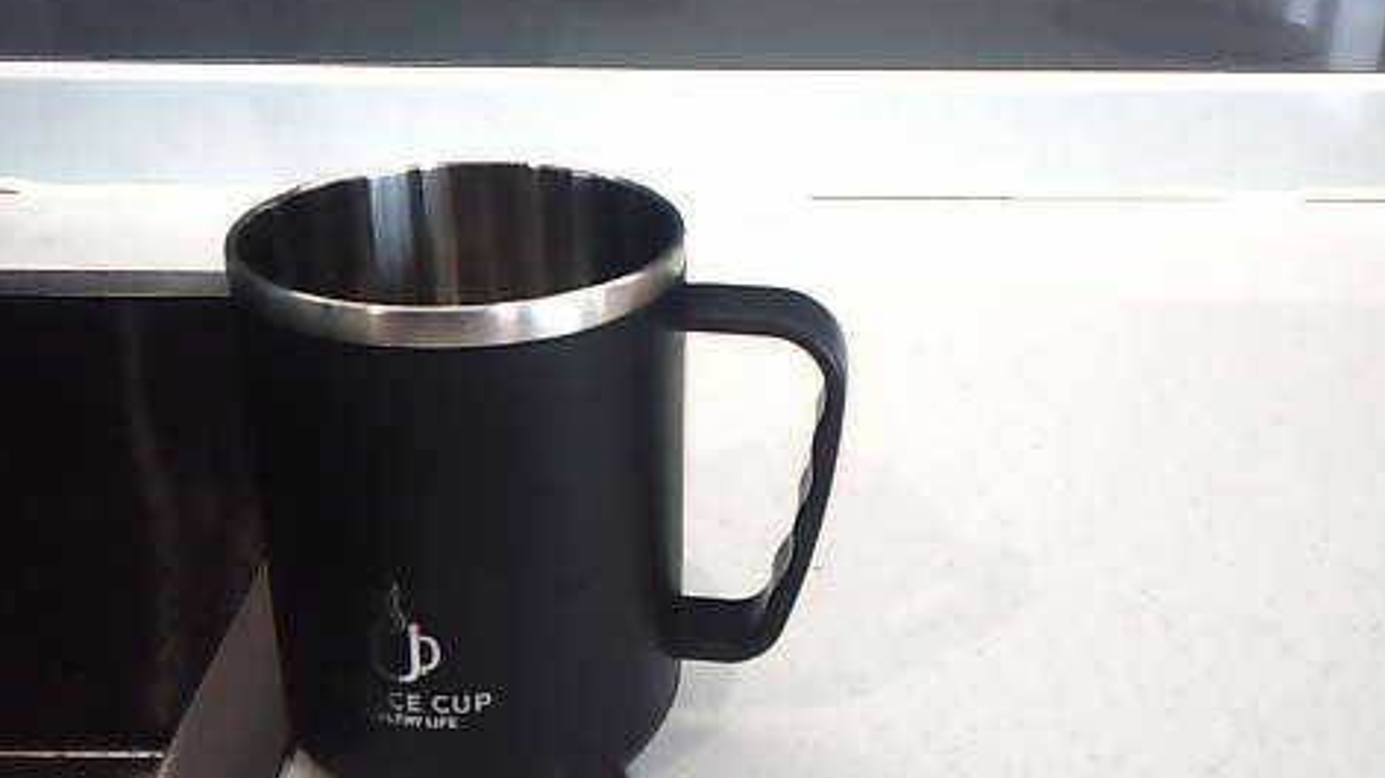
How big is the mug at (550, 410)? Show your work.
Physical size: about 12.4 cm
Opposite edges: (516, 165), (601, 776)
Apparent size = sqrt((601 - 516)^2 + (776 - 165)^2) = 617 px
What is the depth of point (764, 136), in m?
0.611
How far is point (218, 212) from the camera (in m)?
0.576
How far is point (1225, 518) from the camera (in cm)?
37.0
